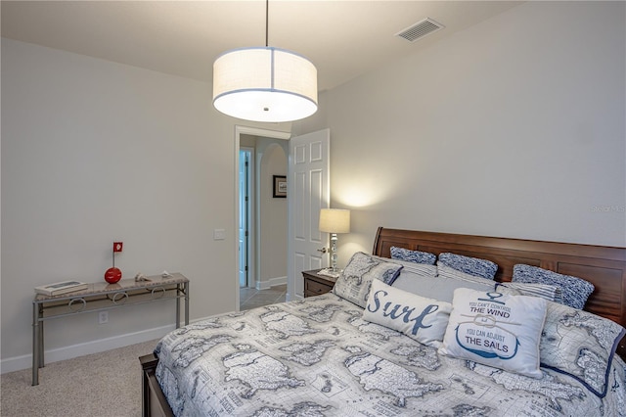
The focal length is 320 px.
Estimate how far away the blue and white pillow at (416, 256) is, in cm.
274.6
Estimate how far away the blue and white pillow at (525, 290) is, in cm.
181.2
